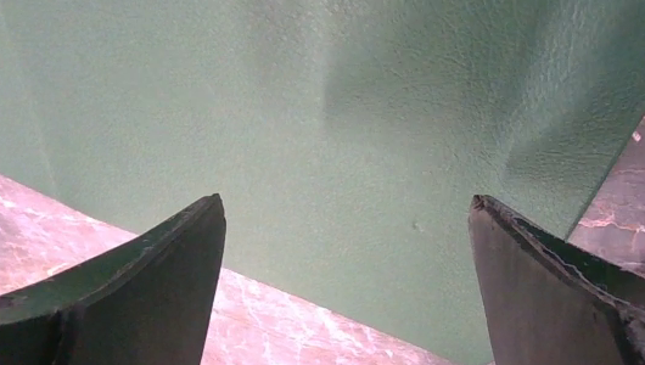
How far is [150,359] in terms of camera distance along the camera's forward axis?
0.098 m

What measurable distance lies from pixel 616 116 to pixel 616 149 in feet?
0.035

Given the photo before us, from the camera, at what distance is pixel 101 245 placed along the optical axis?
0.301m

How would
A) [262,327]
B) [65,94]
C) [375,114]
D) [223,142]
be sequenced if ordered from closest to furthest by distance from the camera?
[375,114], [223,142], [65,94], [262,327]

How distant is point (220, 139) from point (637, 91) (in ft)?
0.463

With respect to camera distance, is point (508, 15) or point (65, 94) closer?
point (508, 15)

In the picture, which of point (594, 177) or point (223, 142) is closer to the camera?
point (594, 177)

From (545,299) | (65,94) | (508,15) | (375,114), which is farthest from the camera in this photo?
(65,94)

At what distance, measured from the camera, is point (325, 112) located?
0.174 m

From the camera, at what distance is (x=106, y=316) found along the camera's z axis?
8.1cm

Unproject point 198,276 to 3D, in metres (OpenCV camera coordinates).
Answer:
(-0.029, 0.022, 0.126)

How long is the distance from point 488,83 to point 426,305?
0.353 ft

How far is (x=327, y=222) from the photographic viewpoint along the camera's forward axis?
0.686 ft

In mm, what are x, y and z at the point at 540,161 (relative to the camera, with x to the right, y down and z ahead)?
(65, -6, 152)

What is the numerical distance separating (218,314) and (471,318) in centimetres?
14.7

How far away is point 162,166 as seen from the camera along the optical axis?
0.753 feet

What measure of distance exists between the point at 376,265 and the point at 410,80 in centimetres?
8.8

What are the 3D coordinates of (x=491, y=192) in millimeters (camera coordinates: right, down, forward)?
(54, 3, 167)

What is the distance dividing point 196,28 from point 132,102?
0.178 feet

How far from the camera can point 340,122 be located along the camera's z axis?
0.174 meters

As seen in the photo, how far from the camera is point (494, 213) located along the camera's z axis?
12.4cm

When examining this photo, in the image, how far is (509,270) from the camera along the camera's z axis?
0.367 ft

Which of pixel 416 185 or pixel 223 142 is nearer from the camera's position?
pixel 416 185
